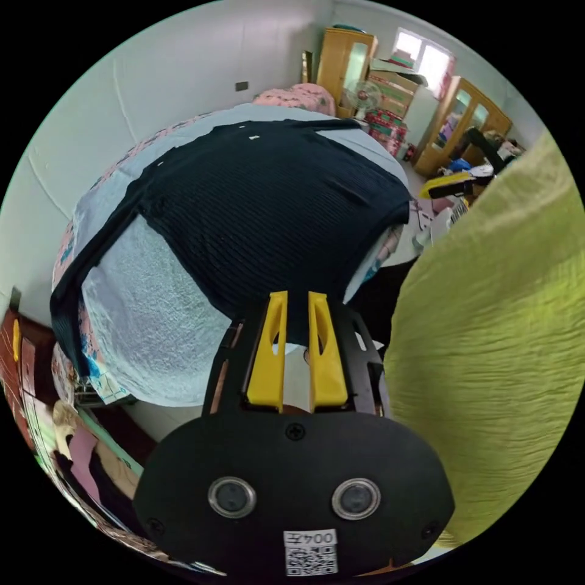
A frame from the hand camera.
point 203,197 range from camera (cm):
28
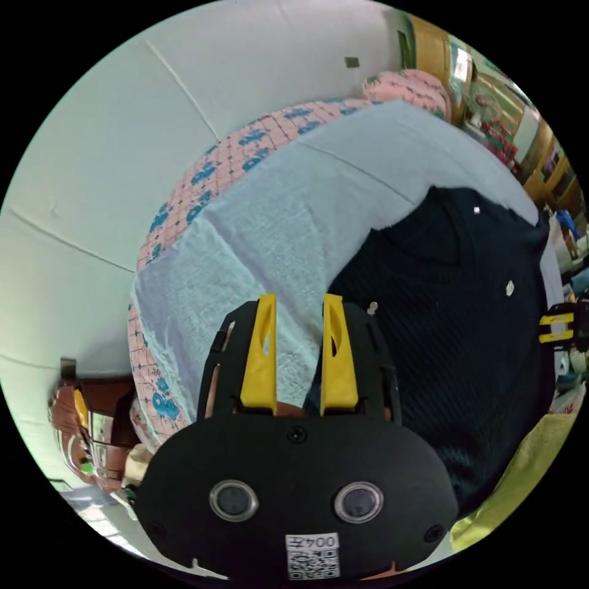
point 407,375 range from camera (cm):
20
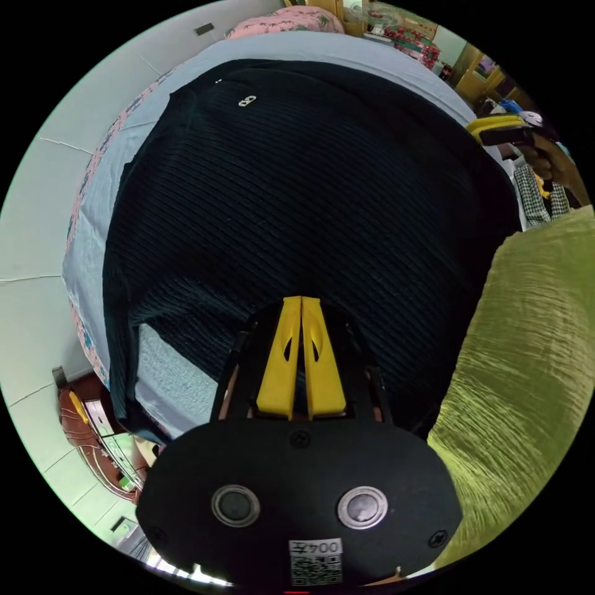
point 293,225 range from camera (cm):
17
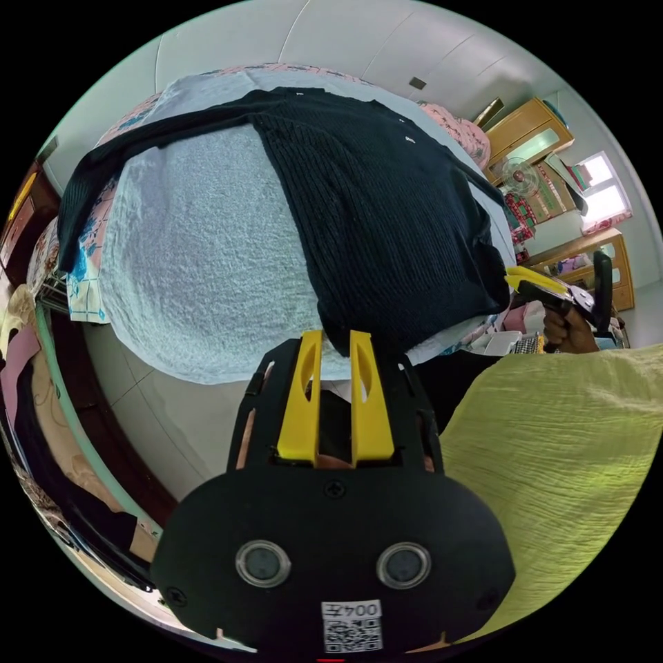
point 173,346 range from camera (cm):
15
